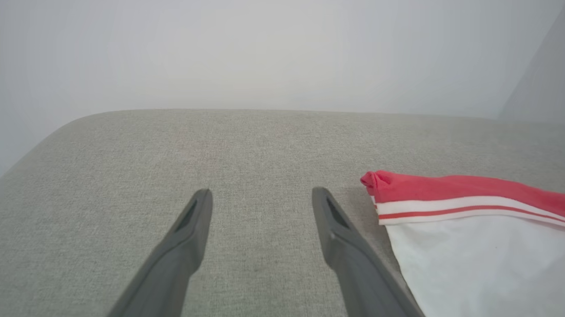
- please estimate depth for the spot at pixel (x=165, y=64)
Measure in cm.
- 54.7 cm
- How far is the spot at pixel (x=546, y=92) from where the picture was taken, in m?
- 0.709 m
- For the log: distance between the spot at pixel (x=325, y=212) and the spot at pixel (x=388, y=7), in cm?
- 59.0 cm
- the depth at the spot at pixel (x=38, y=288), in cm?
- 16.0 cm
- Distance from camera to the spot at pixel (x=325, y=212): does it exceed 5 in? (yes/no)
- no
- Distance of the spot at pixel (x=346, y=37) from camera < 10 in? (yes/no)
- no
